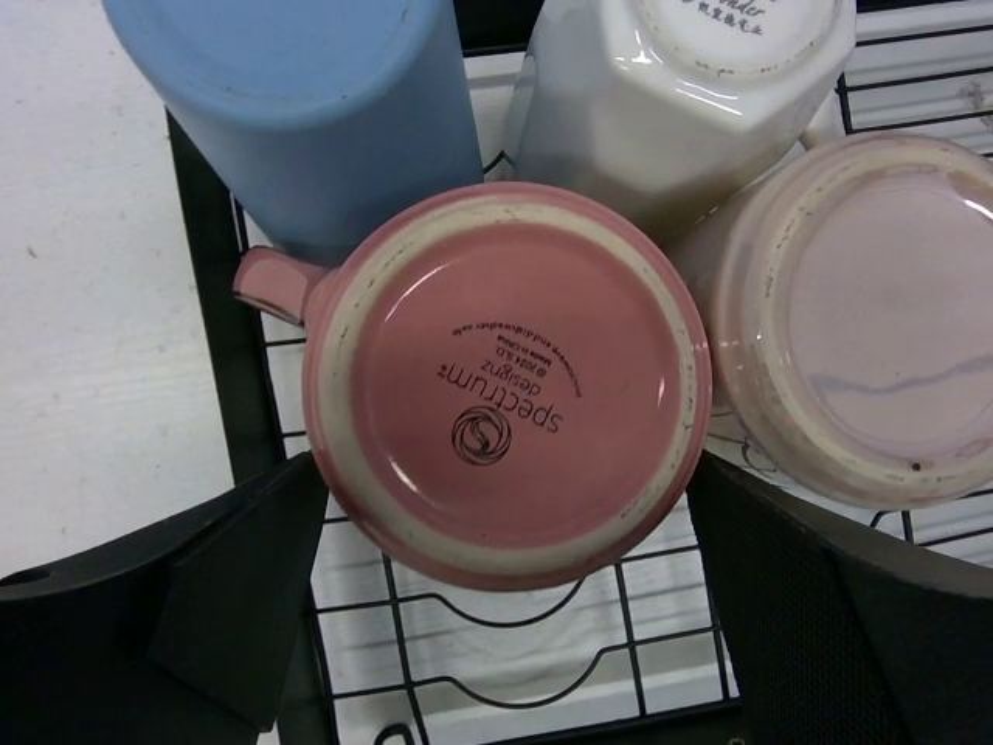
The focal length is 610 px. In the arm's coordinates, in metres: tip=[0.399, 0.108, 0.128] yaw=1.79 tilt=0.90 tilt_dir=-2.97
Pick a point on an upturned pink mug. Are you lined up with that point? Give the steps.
Upturned pink mug: at (505, 381)
Going straight down, the gripper lands at: (503, 455)
Offset right in the image ≈ 0.000 m
Offset up in the image ≈ 0.018 m
Image right, in the arm's axes = (cos(yaw), sin(yaw)) = (cos(1.79), sin(1.79)) = (-0.217, 0.976)
Image up, in the arm's axes = (-sin(yaw), cos(yaw)) = (-0.976, -0.217)
Move = offset right × image right + offset up × image up = 0.000 × (-0.217, 0.976) + 0.018 × (-0.976, -0.217) = (-0.018, -0.004) m
Goal = tip + move = (0.399, 0.108) + (-0.018, -0.004) = (0.381, 0.104) m
Length of the move = √((-0.018)² + (-0.004)²) = 0.018 m
Lined up (within 0.02 m)? 0.018 < 0.02, so yes
